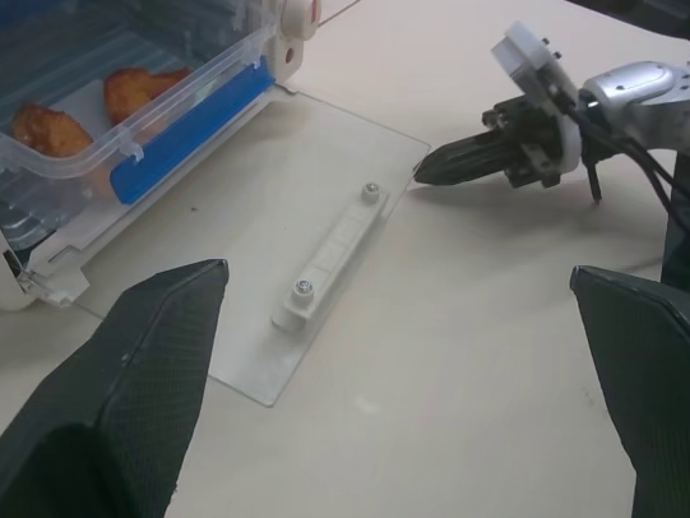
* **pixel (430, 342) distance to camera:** 29 cm
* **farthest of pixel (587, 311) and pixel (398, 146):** Pixel (398, 146)
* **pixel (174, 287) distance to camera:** 8 cm
